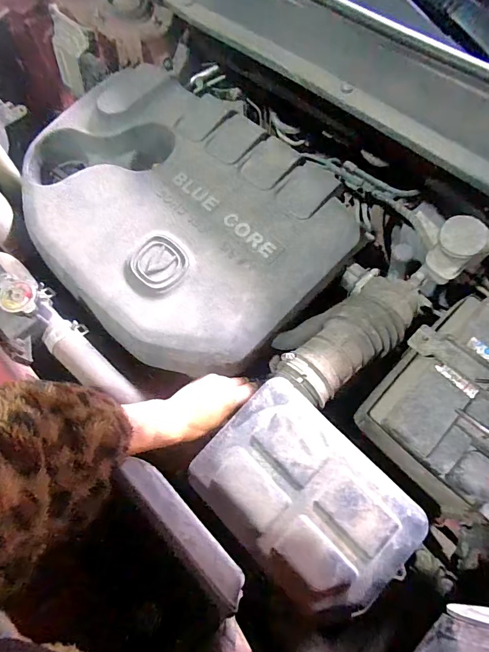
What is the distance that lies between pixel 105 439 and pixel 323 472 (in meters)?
0.231

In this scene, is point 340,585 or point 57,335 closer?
point 340,585

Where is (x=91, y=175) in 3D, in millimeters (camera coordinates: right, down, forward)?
(-237, -234, 593)

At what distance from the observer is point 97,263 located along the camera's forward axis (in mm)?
554

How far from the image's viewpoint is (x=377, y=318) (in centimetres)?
48.6

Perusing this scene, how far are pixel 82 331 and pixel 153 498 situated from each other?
28.0 cm

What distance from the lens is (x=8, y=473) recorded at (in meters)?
0.242

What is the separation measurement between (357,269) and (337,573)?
384mm

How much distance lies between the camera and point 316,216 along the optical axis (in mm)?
525

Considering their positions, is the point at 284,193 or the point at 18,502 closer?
the point at 18,502

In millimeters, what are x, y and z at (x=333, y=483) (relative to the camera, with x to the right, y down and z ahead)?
(96, 171, 414)

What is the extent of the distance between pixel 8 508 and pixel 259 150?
1.726ft

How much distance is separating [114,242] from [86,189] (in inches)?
4.21

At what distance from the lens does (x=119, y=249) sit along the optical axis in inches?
21.83

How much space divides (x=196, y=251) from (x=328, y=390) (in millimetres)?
256

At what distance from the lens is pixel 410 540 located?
1.302ft

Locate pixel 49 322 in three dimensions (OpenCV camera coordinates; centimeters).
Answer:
(-26.3, -0.4, 51.5)

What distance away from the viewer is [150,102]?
2.084 ft

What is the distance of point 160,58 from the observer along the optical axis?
0.809 meters

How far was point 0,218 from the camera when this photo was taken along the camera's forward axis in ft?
1.990

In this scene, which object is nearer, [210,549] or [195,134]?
[210,549]

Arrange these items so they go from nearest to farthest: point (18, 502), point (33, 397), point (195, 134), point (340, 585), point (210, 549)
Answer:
point (18, 502)
point (33, 397)
point (210, 549)
point (340, 585)
point (195, 134)

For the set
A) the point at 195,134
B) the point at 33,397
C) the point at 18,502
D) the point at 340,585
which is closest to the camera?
the point at 18,502
